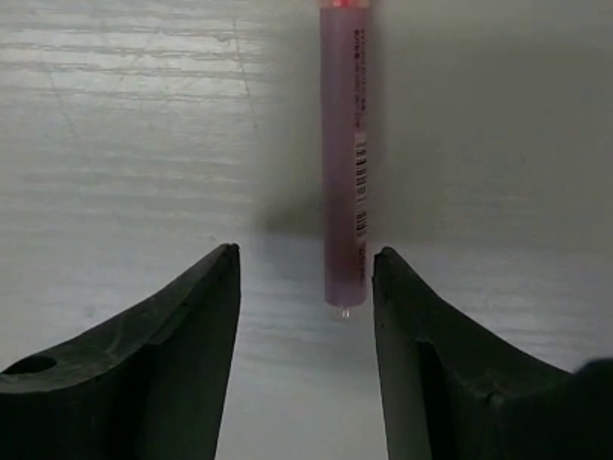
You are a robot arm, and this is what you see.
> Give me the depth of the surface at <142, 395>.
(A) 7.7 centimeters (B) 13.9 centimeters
A
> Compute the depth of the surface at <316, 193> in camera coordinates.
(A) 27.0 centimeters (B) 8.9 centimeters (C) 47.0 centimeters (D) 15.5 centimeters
D
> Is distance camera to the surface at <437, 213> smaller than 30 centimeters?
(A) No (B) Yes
B
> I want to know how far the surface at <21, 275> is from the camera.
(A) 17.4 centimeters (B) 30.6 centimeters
A
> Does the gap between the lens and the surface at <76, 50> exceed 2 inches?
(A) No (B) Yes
B
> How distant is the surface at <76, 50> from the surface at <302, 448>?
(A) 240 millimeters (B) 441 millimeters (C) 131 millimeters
C
